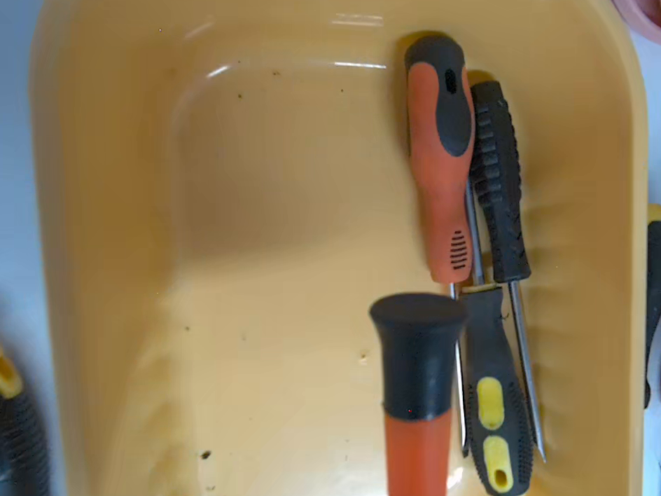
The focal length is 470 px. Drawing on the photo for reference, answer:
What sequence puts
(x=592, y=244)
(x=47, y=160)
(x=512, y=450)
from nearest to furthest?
(x=47, y=160) < (x=592, y=244) < (x=512, y=450)

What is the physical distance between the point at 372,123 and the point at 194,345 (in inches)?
4.04

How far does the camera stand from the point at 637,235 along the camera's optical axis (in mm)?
125

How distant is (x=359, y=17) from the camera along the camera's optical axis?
0.168m

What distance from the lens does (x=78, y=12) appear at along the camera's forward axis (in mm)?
121

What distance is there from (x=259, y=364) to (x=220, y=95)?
9.2 cm

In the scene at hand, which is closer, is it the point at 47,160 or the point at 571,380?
the point at 47,160

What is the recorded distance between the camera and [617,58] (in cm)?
12.7

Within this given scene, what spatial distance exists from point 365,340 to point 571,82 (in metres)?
0.113

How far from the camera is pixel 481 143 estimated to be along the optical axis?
6.89 inches

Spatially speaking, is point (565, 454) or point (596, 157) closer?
point (596, 157)

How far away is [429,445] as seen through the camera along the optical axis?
66 mm

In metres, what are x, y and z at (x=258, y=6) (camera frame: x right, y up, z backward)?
(-0.020, 0.070, -0.163)

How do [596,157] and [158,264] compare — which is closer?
[596,157]

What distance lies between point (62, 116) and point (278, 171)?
75 millimetres

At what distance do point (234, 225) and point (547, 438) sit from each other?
0.477 feet

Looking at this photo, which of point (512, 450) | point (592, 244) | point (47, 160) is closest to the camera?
point (47, 160)

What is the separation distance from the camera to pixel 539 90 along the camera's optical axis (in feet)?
0.531

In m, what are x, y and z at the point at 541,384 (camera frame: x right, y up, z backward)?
(0.086, -0.052, -0.176)

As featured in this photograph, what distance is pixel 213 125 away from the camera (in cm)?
18.3

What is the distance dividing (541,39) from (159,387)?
0.167 metres

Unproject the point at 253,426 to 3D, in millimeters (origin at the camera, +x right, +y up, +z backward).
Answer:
(-28, -65, -183)

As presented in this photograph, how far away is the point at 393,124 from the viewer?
7.41 inches
